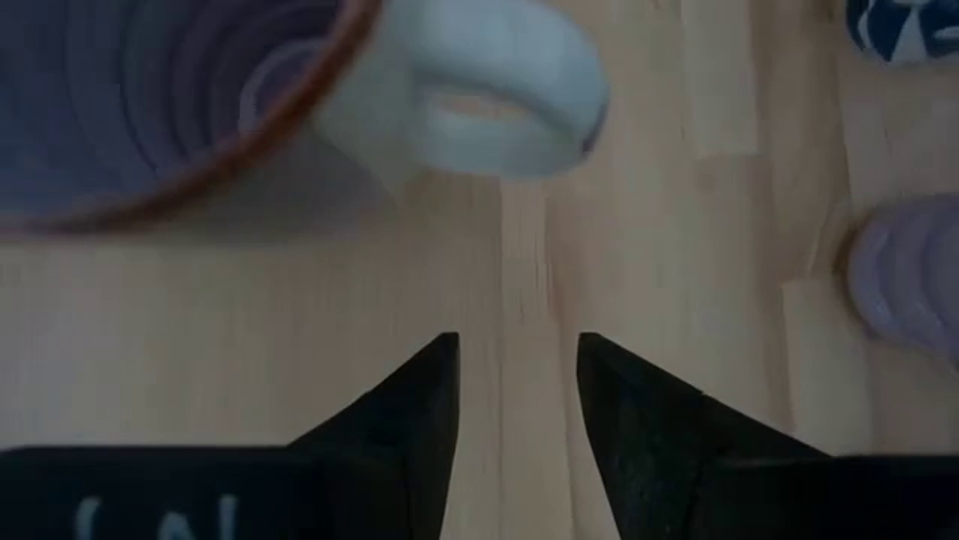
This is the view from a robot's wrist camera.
L/R offset to the ribbed lavender mug at x=904, y=261 from the tips? Reply in plain English.

Measured sideways from the fingers, the position of the ribbed lavender mug at x=904, y=261 is 0.201 meters to the right.

After a 0.08 meters push forward along its pointing axis, is the end effector still shy of the ribbed lavender mug at x=904, y=261? Answer yes or no.

Yes.

